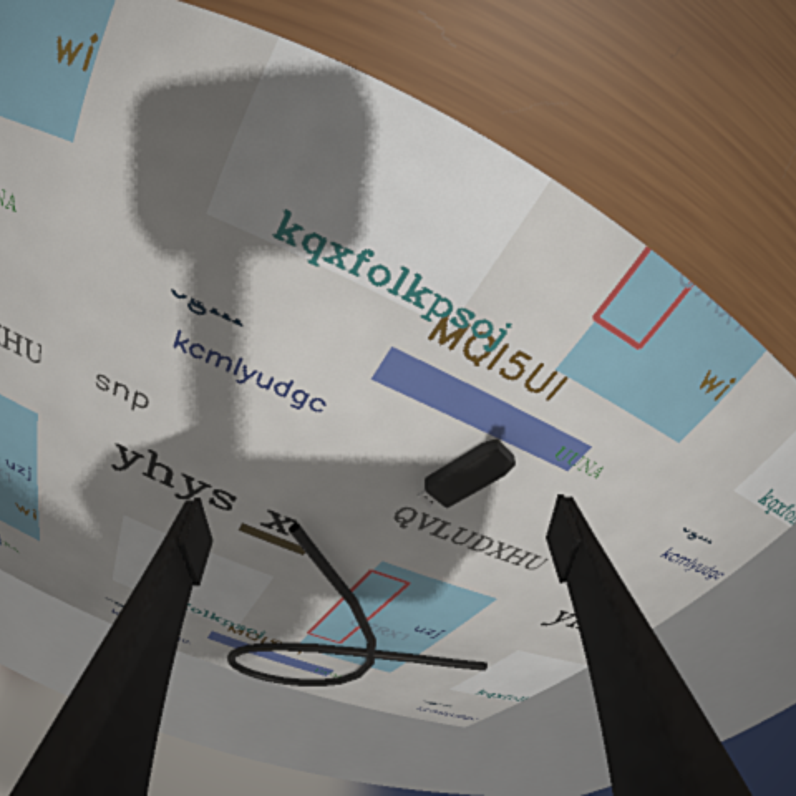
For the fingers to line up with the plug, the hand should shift 3 centimeters right.
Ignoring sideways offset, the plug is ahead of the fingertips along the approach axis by 5 centimeters.
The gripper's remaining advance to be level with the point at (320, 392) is 6 centimeters.
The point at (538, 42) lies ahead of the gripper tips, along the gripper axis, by 4 centimeters.
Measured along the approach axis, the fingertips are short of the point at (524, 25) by 4 centimeters.
